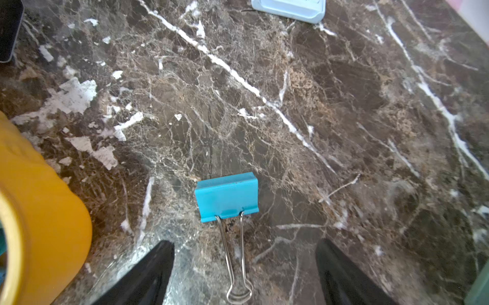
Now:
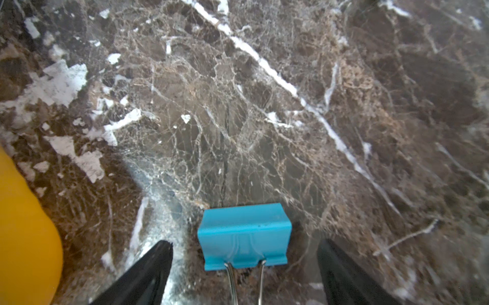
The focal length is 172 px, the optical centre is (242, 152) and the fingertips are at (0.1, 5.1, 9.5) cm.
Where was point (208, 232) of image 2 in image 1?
[202, 191]
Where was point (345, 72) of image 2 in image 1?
[293, 77]
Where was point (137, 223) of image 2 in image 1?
[147, 196]
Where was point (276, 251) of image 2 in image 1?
[251, 205]
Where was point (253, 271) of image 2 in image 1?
[236, 221]
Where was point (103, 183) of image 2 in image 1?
[117, 169]
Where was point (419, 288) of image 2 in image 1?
[350, 221]
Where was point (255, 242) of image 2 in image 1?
[235, 198]
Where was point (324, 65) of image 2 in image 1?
[277, 72]
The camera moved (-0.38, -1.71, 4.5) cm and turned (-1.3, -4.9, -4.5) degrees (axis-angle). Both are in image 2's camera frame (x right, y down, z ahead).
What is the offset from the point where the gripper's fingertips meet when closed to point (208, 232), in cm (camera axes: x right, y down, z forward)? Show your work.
Same point in image 1: (202, 191)
Lens distortion: small
Corrected for the turn = (202, 191) rotated by (1.3, 4.9, 4.5) degrees = (215, 184)
Parallax in y = 184 - 232 = -48 px
Pixels from centre = 184 - 152 = 32 px
Depth = (focal length * move down - pixels from centre * move ahead) / parallax = (172 * (-1.71) - 32 * 4.5) / (-48) = (-294.12 - 144) / (-48) = -438.12 / (-48) = 9.1 cm
Right of the camera ~ -1.8 cm
Down from the camera ~ 4.0 cm
From the fingertips = (right, down, depth) - fingertips = (-1.8, 4.0, 9.1) - (0.1, 5.1, 9.5) = (-1.9, -1.1, -0.4) cm
Would closing now pinch that exact spot? maybe
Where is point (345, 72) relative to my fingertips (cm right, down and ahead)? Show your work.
Same point in image 1: (293, 77)
Lens distortion: small
Corrected for the turn = (293, 77) rotated by (1.3, 4.9, 4.5) degrees = (316, 75)
Parallax in x = 316 - 345 = -29 px
Pixels from centre = 316 - 242 = 74 px
Depth = (focal length * move right - pixels from centre * move ahead) / parallax = (172 * (-0.38) - 74 * 4.5) / (-29) = (-65.36 - 333) / (-29) = -398.36 / (-29) = 13.7 cm
Right of the camera ~ 8.3 cm
Down from the camera ~ -6.0 cm
From the fingertips = (right, down, depth) - fingertips = (8.3, -6.0, 13.7) - (0.1, 5.1, 9.5) = (8.2, -11.1, 4.2) cm
Would closing now pinch that exact spot? no
